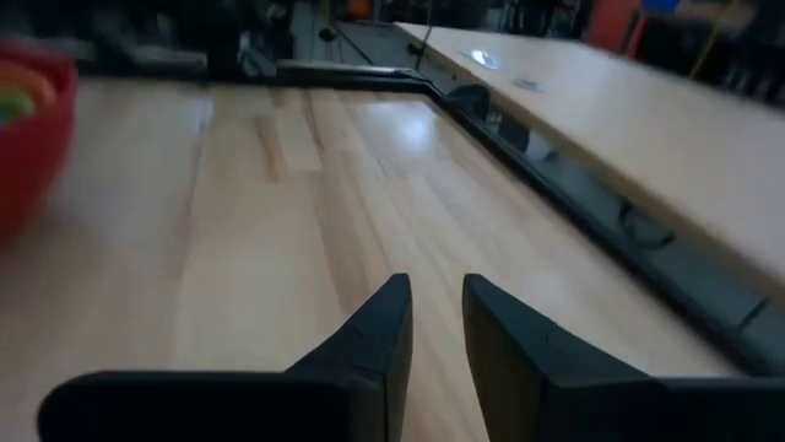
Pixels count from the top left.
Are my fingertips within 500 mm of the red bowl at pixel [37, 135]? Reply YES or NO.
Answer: YES
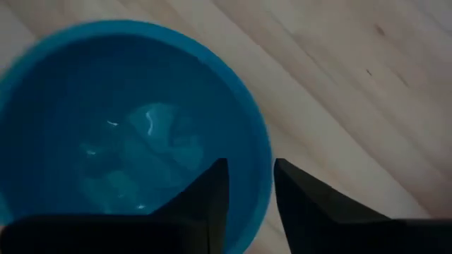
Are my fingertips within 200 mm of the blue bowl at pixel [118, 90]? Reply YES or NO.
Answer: YES
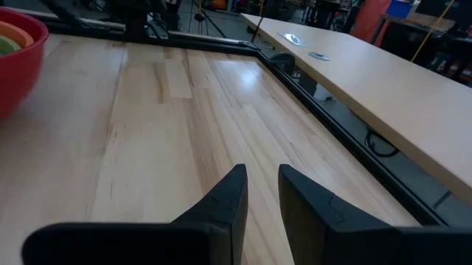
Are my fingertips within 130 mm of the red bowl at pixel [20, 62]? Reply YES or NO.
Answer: NO
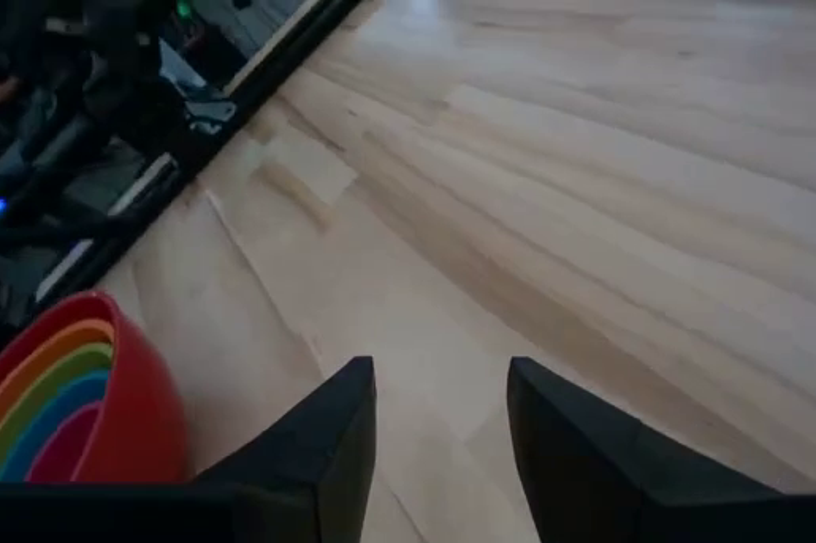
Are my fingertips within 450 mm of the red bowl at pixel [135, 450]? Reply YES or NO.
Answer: YES
